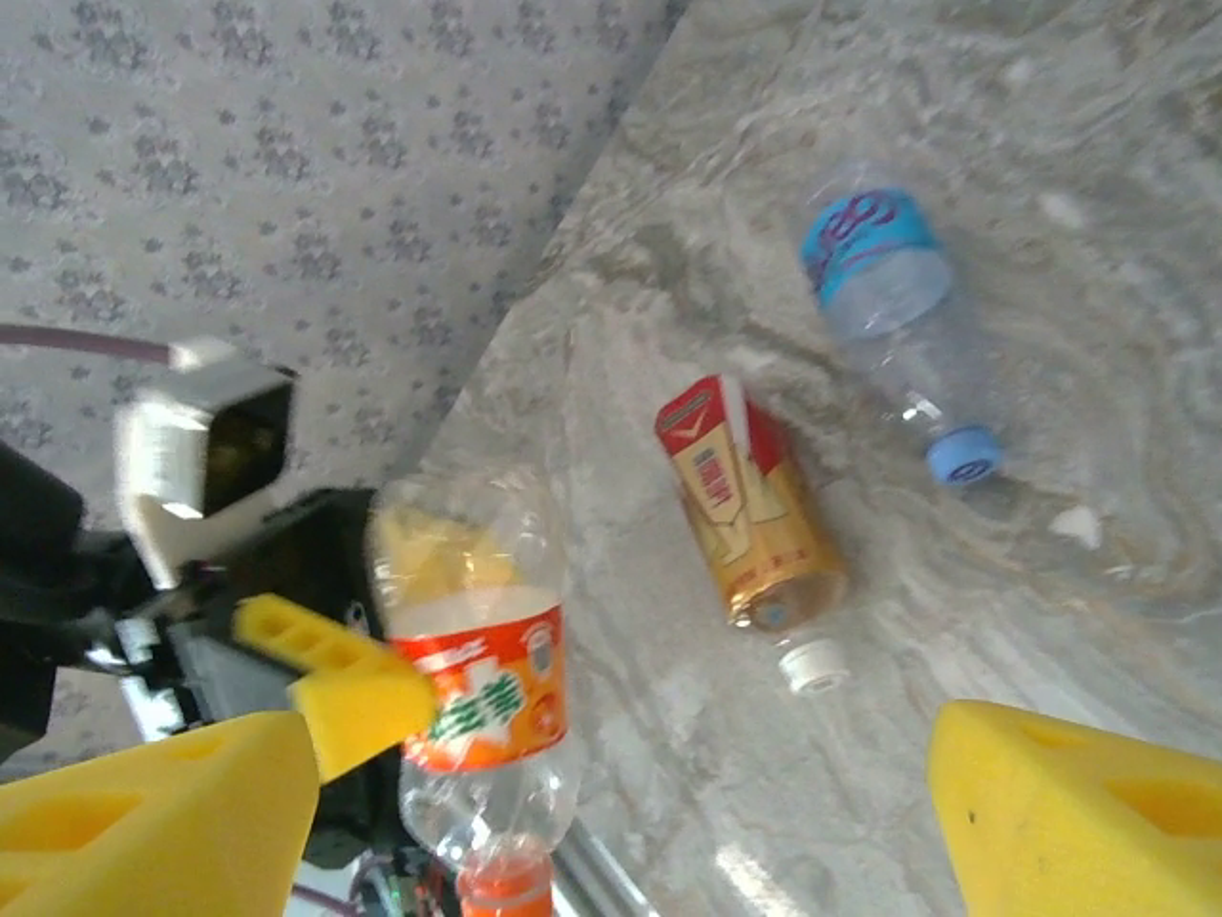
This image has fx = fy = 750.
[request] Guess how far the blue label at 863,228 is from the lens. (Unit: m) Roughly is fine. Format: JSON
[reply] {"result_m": 0.40}
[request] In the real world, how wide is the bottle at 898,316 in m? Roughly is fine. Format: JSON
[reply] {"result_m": 0.08}
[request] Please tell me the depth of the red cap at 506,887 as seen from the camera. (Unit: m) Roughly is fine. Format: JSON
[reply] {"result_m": 0.24}
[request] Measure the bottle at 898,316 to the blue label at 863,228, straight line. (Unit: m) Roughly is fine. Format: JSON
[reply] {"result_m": 0.05}
